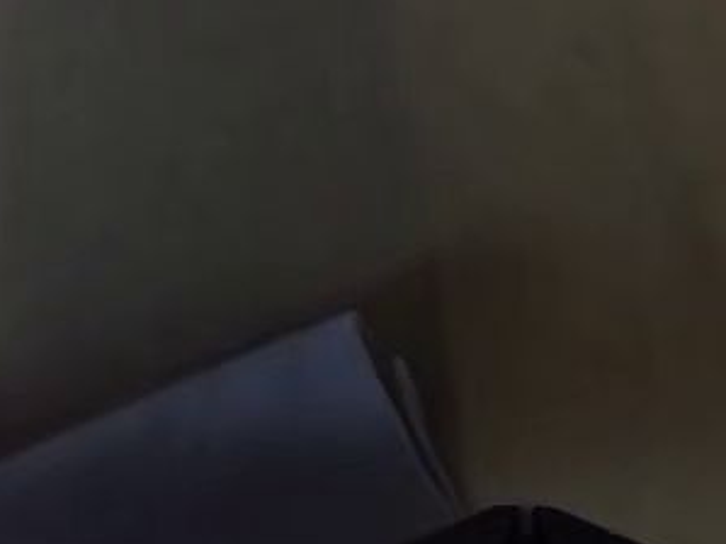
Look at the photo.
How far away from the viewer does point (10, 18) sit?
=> 0.241 m
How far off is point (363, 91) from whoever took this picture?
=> 0.200 m
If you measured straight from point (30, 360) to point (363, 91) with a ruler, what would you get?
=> 0.108 m
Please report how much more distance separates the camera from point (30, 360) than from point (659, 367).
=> 0.038 m
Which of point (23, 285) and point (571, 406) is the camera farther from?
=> point (23, 285)
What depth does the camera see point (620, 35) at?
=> 0.189 m
